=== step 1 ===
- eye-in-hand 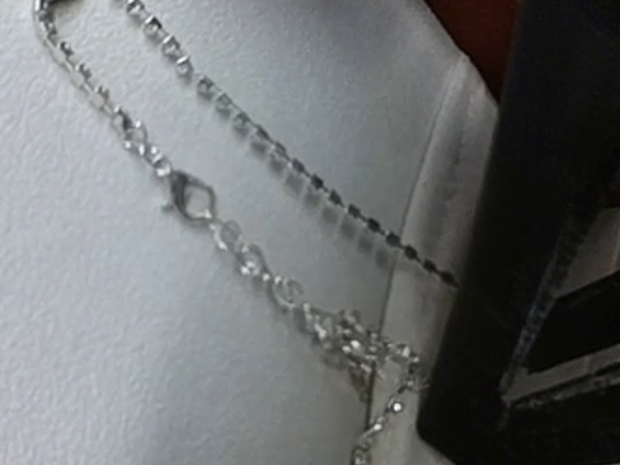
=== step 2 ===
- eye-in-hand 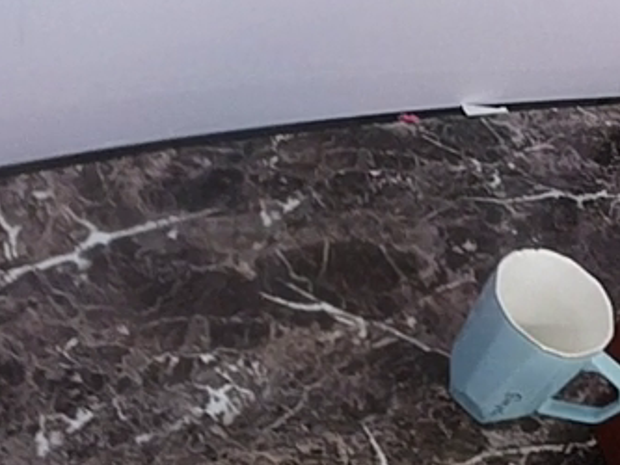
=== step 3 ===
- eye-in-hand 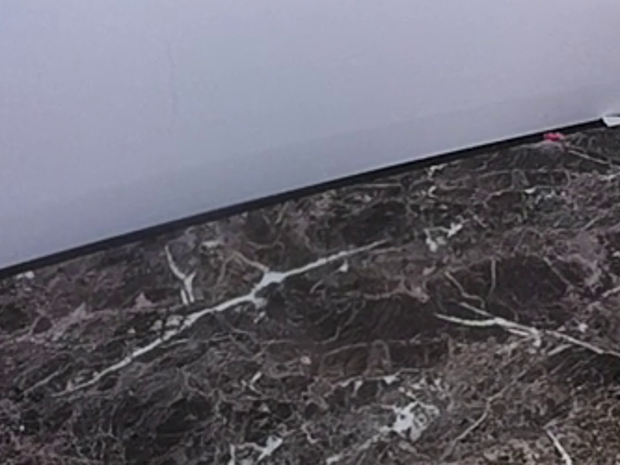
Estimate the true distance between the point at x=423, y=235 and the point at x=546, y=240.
Approximately 10.7 cm
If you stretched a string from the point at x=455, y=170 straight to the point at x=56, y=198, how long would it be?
Approximately 36.7 cm
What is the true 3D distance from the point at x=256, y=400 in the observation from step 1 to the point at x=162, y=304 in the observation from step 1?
Approximately 2.1 cm
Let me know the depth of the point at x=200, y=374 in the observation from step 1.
Approximately 9.0 cm
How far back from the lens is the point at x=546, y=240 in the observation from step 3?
Approximately 52.3 cm
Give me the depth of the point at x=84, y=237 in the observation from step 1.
Approximately 8.1 cm
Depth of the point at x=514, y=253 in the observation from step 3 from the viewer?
Approximately 51.3 cm
